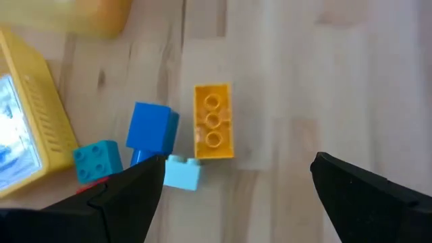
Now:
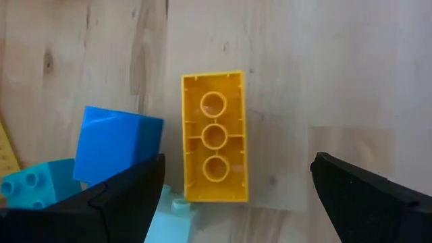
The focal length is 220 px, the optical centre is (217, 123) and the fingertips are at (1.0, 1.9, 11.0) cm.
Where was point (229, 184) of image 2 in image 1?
[222, 148]
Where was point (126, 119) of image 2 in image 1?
[161, 109]
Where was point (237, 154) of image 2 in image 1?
[226, 130]
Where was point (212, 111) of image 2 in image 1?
[211, 106]
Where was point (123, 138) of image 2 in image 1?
[159, 120]
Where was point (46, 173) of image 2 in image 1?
[103, 147]
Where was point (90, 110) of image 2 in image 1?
[139, 105]
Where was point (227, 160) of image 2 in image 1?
[220, 134]
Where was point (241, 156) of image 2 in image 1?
[228, 131]
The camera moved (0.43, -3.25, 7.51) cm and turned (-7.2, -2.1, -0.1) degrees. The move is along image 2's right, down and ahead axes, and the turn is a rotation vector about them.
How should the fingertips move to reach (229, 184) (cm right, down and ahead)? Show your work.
Same point in image 1: (222, 148)
Lens distortion: small
With the camera's turn undone = (222, 148) rotated by (7.2, 2.1, 0.1) degrees = (230, 120)
Disparity in y = 120 - 184 = -64 px
Pixels from centre = 120 - 123 = -3 px
Depth = (focal length * move down - pixels from centre * move ahead) / disparity = (220 * (-3.25) - (-3) * 7.51) / (-64) = (-715 - (-22.53)) / (-64) = -692.47 / (-64) = 10.8 cm
Right of the camera = (x - centre x) * depth / focal length = (229 - 217) * 10.8 / 220 = 0.6 cm
Down from the camera = (y - centre y) * depth / focal length = (184 - 123) * 10.8 / 220 = 3.0 cm
Offset = (right, down, depth) - fingertips = (0.6, 3.0, 10.8) - (1.0, 1.9, 11.0) = (-0.4, 1.1, -0.2) cm
Between the fingers? yes
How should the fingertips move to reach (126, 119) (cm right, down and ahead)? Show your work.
Same point in image 1: (161, 109)
Lens distortion: small
With the camera's turn undone = (161, 109) rotated by (7.2, 2.1, 0.1) degrees = (169, 81)
Disparity in x = 169 - 126 = 43 px
Pixels from centre = 169 - 217 = -48 px
Depth = (focal length * move right - pixels from centre * move ahead) / disparity = (220 * 0.43 - (-48) * 7.51) / 43 = (94.6 - (-360.48)) / 43 = 455.08 / 43 = 10.6 cm
Right of the camera = (x - centre x) * depth / focal length = (126 - 217) * 10.6 / 220 = -4.4 cm
Down from the camera = (y - centre y) * depth / focal length = (119 - 123) * 10.6 / 220 = -0.2 cm
Offset = (right, down, depth) - fingertips = (-4.4, -0.2, 10.6) - (1.0, 1.9, 11.0) = (-5.4, -2.1, -0.4) cm
Between the fingers? no
